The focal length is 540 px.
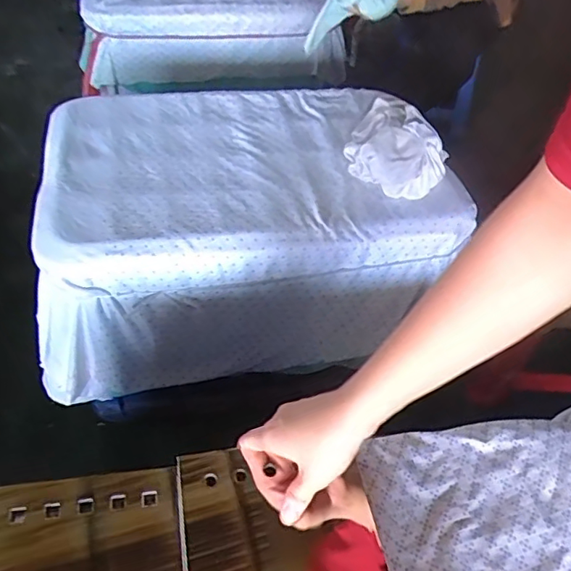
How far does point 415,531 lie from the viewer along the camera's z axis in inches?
18.54

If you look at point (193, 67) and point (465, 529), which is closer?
point (465, 529)

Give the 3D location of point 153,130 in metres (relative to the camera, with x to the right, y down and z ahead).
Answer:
(-0.206, -0.243, 0.845)

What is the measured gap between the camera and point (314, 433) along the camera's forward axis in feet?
1.327

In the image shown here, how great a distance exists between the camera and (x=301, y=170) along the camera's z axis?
2.709 feet

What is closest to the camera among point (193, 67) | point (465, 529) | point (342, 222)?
point (465, 529)

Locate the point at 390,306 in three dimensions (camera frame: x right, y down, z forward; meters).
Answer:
(0.159, 0.032, 0.816)

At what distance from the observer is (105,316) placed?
710 mm

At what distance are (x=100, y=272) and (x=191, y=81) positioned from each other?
0.790 m

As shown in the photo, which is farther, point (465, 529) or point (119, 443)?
point (119, 443)

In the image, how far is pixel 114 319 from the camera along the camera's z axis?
0.715 m

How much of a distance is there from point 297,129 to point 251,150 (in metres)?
0.109

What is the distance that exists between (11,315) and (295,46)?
0.894 metres

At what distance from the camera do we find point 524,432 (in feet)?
1.756

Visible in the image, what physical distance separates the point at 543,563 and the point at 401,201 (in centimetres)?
48.9

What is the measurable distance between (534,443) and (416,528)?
153 mm

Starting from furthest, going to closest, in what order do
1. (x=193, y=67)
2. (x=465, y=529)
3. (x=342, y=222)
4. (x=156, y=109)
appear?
(x=193, y=67) → (x=156, y=109) → (x=342, y=222) → (x=465, y=529)

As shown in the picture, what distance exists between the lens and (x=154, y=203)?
0.727 metres

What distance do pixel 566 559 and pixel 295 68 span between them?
1188 mm

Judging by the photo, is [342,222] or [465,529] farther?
[342,222]

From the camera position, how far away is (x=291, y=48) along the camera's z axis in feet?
4.319

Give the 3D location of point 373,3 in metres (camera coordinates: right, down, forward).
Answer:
(0.151, -0.484, 0.925)

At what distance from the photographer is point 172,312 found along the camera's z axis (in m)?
0.732
